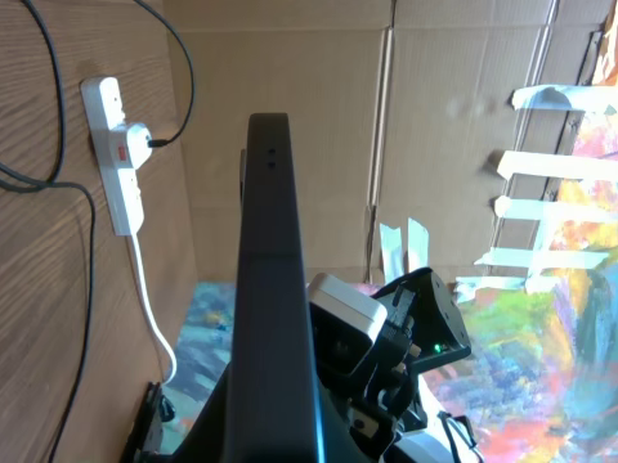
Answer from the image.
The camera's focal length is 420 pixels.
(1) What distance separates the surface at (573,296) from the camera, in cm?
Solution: 115.2 centimetres.
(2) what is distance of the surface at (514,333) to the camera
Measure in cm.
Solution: 120.6 centimetres.
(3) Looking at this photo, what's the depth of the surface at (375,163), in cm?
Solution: 95.4 centimetres.
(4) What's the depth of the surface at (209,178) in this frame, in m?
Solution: 0.941 metres.
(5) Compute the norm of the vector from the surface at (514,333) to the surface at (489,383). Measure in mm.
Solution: 200 millimetres.
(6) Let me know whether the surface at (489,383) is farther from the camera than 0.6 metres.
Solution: Yes.
